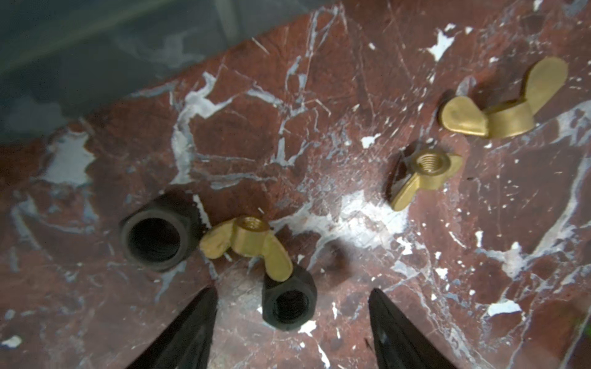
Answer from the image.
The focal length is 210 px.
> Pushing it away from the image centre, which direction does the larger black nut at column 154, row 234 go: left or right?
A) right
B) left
B) left
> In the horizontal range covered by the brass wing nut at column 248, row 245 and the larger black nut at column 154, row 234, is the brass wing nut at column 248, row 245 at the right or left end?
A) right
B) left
A) right
